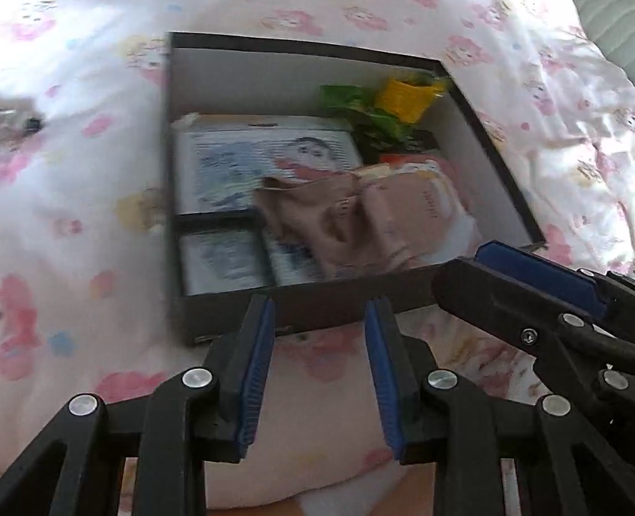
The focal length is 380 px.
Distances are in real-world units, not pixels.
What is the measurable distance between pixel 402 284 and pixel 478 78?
0.478 metres

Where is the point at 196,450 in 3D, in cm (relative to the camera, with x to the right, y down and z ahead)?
(-2.4, 3.9, 6.7)

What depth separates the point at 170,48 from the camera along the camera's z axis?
27.1cm

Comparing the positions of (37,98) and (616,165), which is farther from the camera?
(616,165)

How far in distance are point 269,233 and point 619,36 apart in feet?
3.128

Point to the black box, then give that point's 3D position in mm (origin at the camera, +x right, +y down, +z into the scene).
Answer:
(306, 78), at (-11, -180, 358)

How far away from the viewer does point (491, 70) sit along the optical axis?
56.2 centimetres

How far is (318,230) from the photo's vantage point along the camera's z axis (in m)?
0.279

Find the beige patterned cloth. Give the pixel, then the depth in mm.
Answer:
(362, 222), 285 mm

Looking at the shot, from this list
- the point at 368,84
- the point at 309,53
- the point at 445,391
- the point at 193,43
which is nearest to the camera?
the point at 445,391

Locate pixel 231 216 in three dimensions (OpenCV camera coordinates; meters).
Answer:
(-0.067, -0.032, 0.291)

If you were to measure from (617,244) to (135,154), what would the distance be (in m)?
0.601

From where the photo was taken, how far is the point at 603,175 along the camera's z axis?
0.450 metres

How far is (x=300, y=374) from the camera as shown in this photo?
0.946 feet

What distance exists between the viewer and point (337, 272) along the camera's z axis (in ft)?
0.945

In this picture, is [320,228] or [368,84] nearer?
[320,228]

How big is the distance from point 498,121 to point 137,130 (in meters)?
0.503

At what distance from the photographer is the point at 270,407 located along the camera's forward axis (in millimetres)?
264

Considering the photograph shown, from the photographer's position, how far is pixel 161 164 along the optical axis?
33.1 cm
